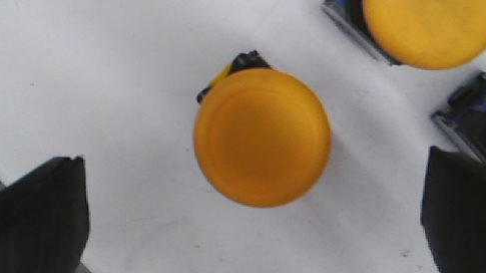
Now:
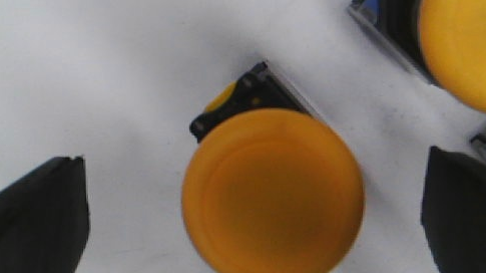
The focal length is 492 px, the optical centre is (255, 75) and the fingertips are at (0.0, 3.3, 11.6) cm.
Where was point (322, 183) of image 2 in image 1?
[297, 120]
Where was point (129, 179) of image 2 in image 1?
[145, 155]
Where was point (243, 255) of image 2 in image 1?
[241, 178]
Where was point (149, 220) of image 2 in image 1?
[162, 191]
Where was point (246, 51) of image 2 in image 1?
[240, 45]
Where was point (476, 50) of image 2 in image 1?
[404, 18]
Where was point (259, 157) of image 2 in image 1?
[249, 103]
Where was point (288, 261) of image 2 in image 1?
[275, 181]
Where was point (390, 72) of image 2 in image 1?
[361, 60]
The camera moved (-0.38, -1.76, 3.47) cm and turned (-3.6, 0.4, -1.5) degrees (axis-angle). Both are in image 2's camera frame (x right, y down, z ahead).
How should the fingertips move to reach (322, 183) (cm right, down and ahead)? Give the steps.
In image 1: (297, 120)
Lens distortion: small
Corrected for the turn = (297, 120) rotated by (3.6, -0.4, 1.5) degrees = (293, 90)
Shift in y = 90 - 183 = -93 px
Pixels from centre = 90 - 75 = 15 px
Depth = (focal length * move down - pixels from centre * move ahead) / shift = (492 * (-1.76) - 15 * 3.47) / (-93) = (-865.92 - 52.05) / (-93) = -917.97 / (-93) = 9.9 cm
Right of the camera = (x - centre x) * depth / focal length = (322 - 255) * 9.9 / 492 = 1.3 cm
Down from the camera = (y - centre y) * depth / focal length = (183 - 75) * 9.9 / 492 = 2.2 cm
From the fingertips = (right, down, depth) - fingertips = (1.3, 2.2, 9.9) - (0.0, 3.3, 11.6) = (1.3, -1.1, -1.7) cm
Between the fingers? maybe
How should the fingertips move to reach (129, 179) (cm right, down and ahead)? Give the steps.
In image 1: (145, 155)
Lens distortion: small
Corrected for the turn = (145, 155) rotated by (3.6, -0.4, 1.5) degrees = (141, 121)
Shift in y = 121 - 179 = -58 px
Pixels from centre = 121 - 75 = 46 px
Depth = (focal length * move down - pixels from centre * move ahead) / shift = (492 * (-1.76) - 46 * 3.47) / (-58) = (-865.92 - 159.62) / (-58) = -1025.54 / (-58) = 17.7 cm
Right of the camera = (x - centre x) * depth / focal length = (129 - 255) * 17.7 / 492 = -4.5 cm
Down from the camera = (y - centre y) * depth / focal length = (179 - 75) * 17.7 / 492 = 3.7 cm
From the fingertips = (right, down, depth) - fingertips = (-4.5, 3.7, 17.7) - (0.0, 3.3, 11.6) = (-4.5, 0.4, 6.1) cm
Between the fingers? no
